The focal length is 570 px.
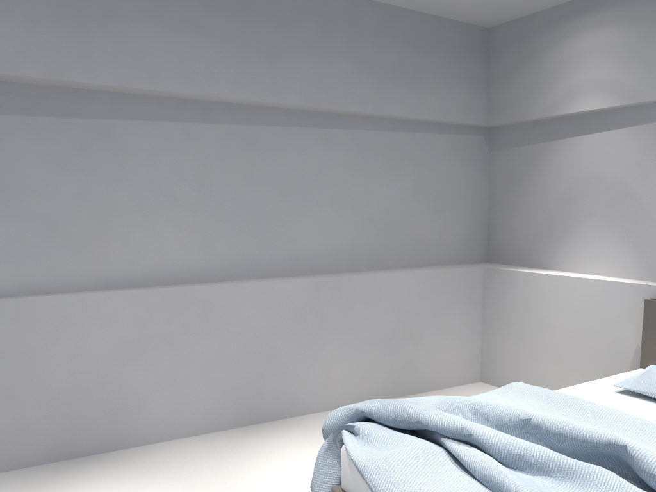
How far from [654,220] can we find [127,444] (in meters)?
3.40

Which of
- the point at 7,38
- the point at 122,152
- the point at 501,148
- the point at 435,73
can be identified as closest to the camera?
the point at 7,38

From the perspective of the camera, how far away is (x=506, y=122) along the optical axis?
14.2ft

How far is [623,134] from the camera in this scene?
12.0 ft

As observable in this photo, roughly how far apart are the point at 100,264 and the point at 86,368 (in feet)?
1.86

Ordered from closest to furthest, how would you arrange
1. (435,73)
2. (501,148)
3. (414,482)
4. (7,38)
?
1. (414,482)
2. (7,38)
3. (435,73)
4. (501,148)

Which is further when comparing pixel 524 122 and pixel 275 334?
pixel 524 122

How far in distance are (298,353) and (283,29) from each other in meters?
2.04

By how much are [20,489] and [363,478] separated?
184 cm

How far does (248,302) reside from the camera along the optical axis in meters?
3.49

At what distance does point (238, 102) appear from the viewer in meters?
3.48

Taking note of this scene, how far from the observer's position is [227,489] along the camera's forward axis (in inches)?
109

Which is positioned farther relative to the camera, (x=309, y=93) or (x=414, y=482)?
(x=309, y=93)

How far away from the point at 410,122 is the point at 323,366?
1877 mm

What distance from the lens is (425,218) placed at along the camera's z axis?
4329 millimetres

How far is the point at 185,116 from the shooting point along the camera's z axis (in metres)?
3.35

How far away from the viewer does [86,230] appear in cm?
311

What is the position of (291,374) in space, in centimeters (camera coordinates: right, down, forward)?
(-24, 83, 366)

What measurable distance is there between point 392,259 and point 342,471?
2.13 meters

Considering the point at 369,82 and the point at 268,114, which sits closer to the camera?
the point at 268,114

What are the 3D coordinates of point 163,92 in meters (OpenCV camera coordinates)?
(-0.92, -0.85, 3.16)

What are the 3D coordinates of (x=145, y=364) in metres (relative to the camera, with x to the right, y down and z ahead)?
(-1.04, 0.68, 3.23)

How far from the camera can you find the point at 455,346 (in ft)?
14.0
